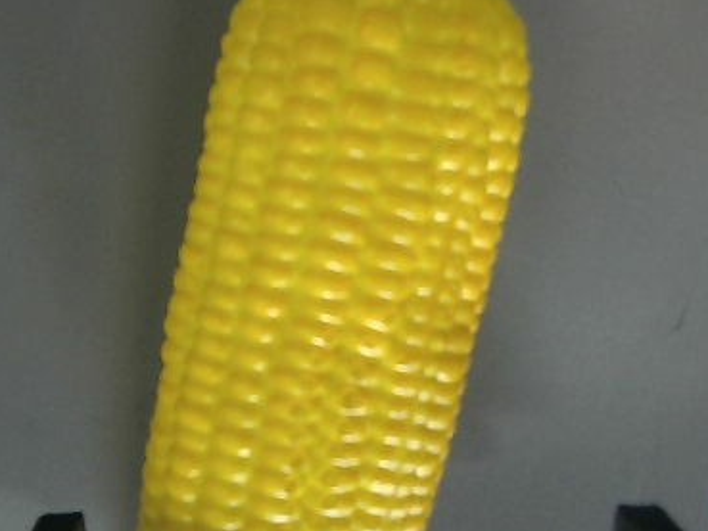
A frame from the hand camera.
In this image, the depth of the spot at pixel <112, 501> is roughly 6.6 inches.
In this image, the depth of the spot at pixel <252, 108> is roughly 5.0 inches.
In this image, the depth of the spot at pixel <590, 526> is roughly 7.5 inches.
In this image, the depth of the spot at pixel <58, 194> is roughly 6.3 inches.
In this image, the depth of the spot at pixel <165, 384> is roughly 5.5 inches.
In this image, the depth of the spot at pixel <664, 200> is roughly 7.2 inches.
